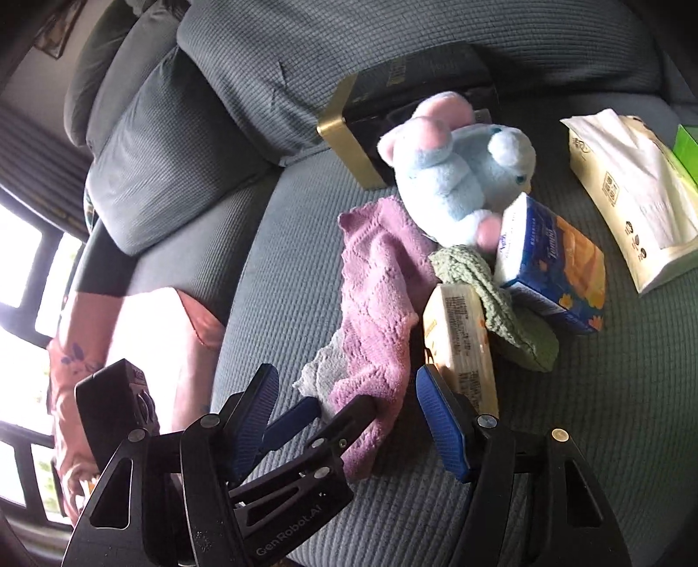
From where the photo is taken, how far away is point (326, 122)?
0.20 metres

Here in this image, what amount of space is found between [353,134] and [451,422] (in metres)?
0.22

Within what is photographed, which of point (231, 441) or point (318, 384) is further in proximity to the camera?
point (318, 384)

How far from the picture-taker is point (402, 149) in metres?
0.14

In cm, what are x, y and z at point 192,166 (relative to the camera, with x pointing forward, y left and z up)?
(37.6, 27.2, 23.3)

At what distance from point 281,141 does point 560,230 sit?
0.41 m

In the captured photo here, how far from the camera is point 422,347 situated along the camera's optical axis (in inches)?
6.35

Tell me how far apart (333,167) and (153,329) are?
431 mm

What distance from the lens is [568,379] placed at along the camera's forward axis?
11.6 cm

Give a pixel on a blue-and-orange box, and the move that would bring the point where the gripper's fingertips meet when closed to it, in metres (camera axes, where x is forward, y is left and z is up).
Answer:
(554,270), offset (-0.026, -0.101, 0.050)

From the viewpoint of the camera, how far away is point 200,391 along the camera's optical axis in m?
0.31

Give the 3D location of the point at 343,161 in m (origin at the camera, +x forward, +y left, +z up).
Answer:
(0.230, 0.003, 0.129)

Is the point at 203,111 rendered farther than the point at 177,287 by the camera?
No

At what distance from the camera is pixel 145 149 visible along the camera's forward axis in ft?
1.17

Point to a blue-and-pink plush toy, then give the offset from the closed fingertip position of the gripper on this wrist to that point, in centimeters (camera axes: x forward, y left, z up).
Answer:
(463, 174), offset (1.1, -7.0, 11.2)

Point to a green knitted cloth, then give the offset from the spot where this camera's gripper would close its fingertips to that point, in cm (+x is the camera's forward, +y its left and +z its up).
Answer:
(497, 305), offset (-1.9, -6.9, 3.4)

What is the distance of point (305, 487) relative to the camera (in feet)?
0.28

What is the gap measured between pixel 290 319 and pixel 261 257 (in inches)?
4.63

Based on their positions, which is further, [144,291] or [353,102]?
[144,291]

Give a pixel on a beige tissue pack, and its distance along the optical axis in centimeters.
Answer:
(463, 340), 11.6 centimeters

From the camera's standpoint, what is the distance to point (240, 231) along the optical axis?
0.40m
